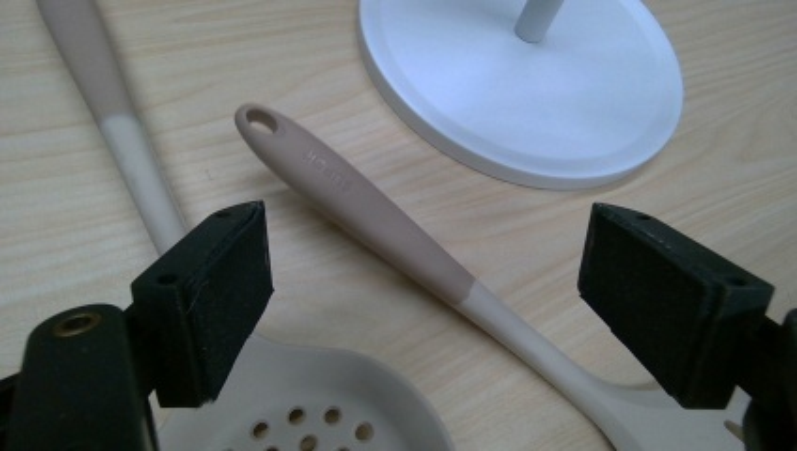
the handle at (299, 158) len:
0.120m.
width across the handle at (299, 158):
0.021m.
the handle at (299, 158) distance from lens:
0.160m.
